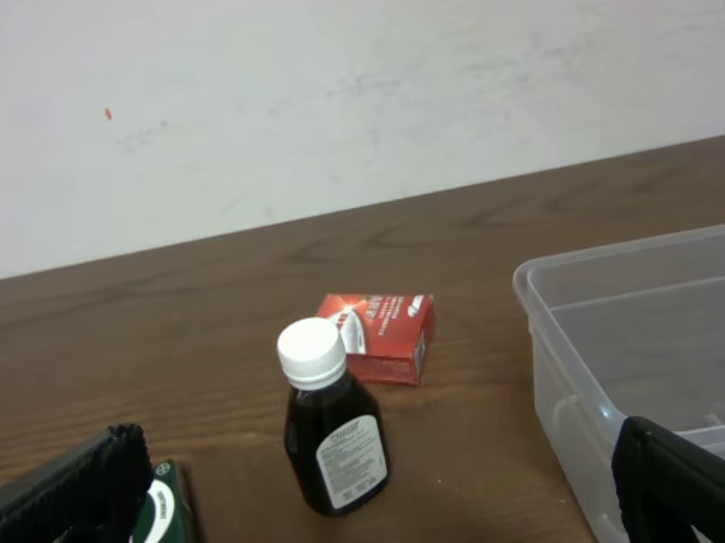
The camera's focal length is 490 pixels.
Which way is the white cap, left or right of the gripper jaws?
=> left
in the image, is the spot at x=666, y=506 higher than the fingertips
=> no
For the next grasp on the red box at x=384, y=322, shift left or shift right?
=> right
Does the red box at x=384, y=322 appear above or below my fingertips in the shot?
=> above
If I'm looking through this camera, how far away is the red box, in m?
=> 0.351
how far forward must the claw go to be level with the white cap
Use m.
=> 0.115
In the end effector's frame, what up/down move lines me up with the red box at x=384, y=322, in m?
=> down 0.114
